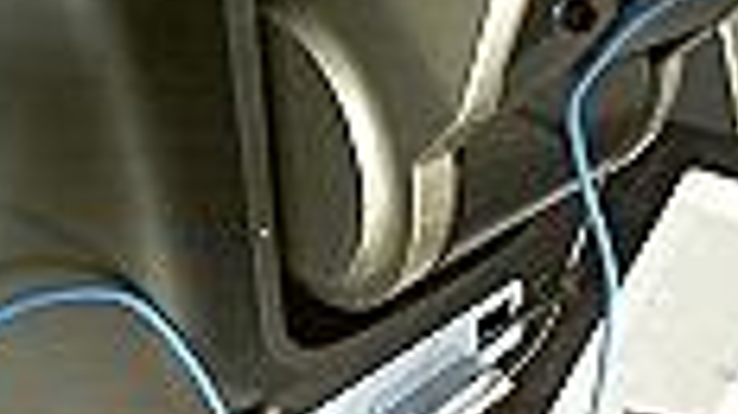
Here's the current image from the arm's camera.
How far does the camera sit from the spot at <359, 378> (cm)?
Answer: 31.5 cm
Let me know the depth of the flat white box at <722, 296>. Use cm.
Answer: 82.7 cm
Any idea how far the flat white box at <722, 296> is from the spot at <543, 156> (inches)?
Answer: 30.3 in
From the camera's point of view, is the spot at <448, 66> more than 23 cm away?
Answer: No
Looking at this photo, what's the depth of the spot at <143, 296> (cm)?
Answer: 21.8 cm
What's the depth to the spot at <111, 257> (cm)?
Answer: 20.7 cm
